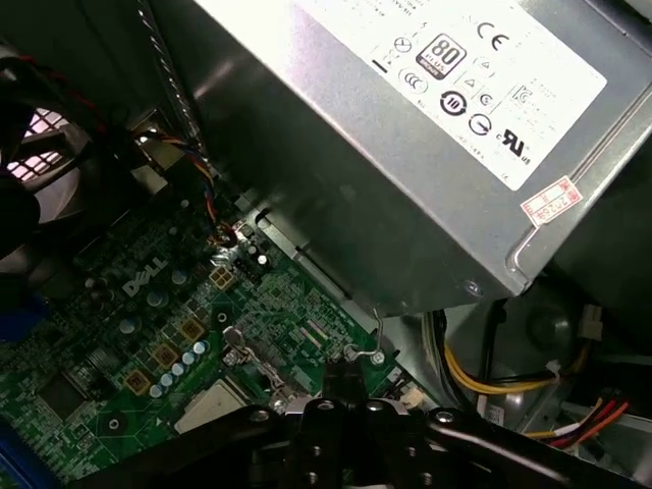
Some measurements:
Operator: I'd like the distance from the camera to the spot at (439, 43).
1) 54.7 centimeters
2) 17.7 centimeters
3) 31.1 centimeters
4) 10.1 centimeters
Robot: 4) 10.1 centimeters
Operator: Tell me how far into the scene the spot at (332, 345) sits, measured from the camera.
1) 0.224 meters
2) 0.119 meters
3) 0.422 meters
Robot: 1) 0.224 meters
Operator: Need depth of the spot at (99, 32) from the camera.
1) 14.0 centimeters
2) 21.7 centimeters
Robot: 1) 14.0 centimeters
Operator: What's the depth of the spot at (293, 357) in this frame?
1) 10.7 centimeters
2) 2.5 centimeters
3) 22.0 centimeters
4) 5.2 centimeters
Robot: 3) 22.0 centimeters
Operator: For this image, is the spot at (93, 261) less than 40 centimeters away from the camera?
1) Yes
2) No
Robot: 1) Yes
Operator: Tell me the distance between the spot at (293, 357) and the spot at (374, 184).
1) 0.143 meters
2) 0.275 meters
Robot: 1) 0.143 meters
